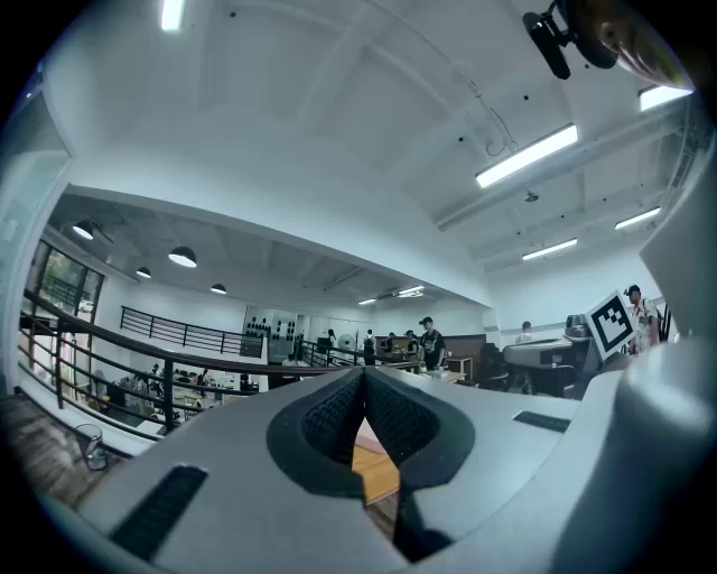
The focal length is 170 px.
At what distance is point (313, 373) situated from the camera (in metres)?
1.324

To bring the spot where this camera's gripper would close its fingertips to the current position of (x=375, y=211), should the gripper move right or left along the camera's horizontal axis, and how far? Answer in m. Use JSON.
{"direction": "right", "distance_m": 0.201}

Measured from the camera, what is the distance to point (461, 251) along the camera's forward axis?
11.324 ft

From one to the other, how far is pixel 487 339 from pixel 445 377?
3178 millimetres

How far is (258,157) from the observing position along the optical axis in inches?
55.14

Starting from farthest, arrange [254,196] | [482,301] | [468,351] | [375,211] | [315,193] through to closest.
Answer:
[468,351] > [482,301] > [375,211] > [315,193] > [254,196]

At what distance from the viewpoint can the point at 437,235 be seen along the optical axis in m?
2.969

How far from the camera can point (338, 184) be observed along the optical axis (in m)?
1.923

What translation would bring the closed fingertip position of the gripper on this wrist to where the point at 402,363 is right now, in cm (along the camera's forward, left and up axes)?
(180.4, -50.6, -90.2)

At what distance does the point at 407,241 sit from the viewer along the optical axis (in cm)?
239.2

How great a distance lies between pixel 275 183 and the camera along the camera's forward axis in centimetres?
146.2

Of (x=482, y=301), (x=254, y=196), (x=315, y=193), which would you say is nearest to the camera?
(x=254, y=196)

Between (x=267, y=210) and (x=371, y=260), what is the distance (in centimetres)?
118.6

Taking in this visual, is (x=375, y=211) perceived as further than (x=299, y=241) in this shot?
Yes

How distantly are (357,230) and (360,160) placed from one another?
1278 mm

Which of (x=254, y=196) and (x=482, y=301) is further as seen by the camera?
(x=482, y=301)

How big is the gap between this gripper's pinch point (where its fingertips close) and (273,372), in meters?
1.407

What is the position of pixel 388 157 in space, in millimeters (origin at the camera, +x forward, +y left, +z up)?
(2082, -400, 1834)

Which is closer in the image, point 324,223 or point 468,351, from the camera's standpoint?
point 324,223

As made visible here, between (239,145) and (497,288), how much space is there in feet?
20.217

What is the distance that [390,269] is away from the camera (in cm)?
207.7

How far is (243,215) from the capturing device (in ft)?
4.035

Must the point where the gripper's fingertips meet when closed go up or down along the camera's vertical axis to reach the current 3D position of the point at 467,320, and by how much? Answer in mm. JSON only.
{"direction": "down", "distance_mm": 1066}

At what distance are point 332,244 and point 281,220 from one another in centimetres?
53.7

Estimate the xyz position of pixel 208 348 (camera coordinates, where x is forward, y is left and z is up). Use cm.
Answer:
(479.0, 556.0, -232.1)

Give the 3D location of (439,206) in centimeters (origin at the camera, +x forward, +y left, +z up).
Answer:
(281.6, -147.2, 145.4)

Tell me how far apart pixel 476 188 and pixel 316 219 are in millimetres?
2668
